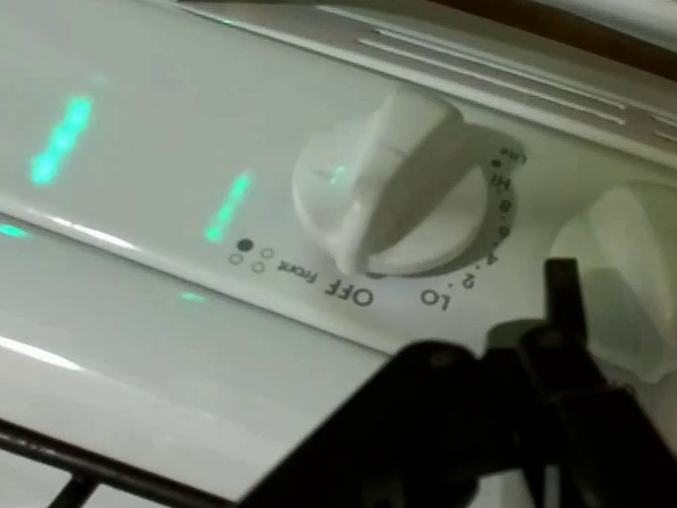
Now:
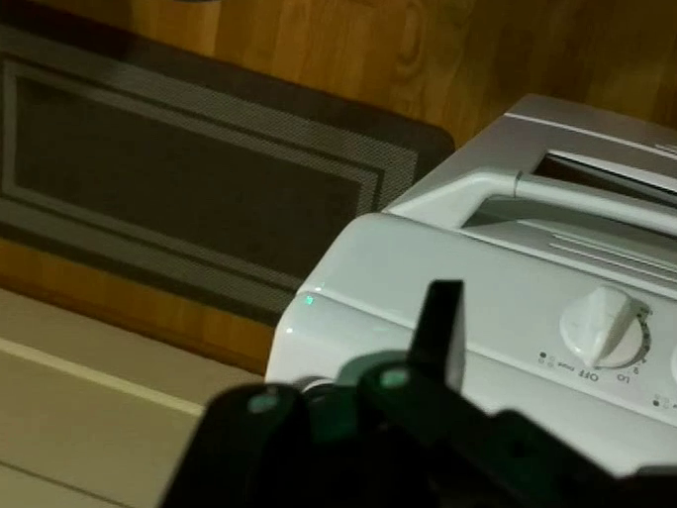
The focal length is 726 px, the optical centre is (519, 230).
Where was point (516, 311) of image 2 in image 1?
[204, 145]
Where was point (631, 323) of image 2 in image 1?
[466, 176]
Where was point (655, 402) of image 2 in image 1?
hidden
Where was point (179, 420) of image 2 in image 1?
hidden
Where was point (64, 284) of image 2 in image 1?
out of view
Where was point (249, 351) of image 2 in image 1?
hidden
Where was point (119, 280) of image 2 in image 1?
out of view
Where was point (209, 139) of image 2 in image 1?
out of view
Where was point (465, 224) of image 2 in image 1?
out of view
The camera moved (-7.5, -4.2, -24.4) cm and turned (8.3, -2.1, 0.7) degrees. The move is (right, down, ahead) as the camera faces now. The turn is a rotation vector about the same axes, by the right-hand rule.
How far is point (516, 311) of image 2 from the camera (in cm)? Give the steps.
Same point in image 1: (204, 145)
Lens distortion: small
Corrected for the turn = (204, 145) rotated by (-8.3, 2.1, -0.7) degrees = (237, 255)
Shift in x = 237 - 516 = -279 px
Pixels from centre = 237 - 519 = -282 px
Depth = (focal length * move right - pixels from centre * move ahead) / shift = (726 * (-7.5) - (-282) * (-24.4)) / (-279) = (-5445 - 6880.8) / (-279) = -12325.8 / (-279) = 44.2 cm
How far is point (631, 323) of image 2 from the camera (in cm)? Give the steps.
Same point in image 1: (466, 176)
Lens distortion: small
Corrected for the turn = (466, 176) rotated by (-8.3, 2.1, -0.7) degrees = (493, 282)
Shift in x = 493 - 631 = -138 px
Pixels from centre = 493 - 519 = -26 px
Depth = (focal length * move right - pixels from centre * move ahead) / shift = (726 * (-7.5) - (-26) * (-24.4)) / (-138) = (-5445 - 634.4) / (-138) = -6079.4 / (-138) = 44.1 cm
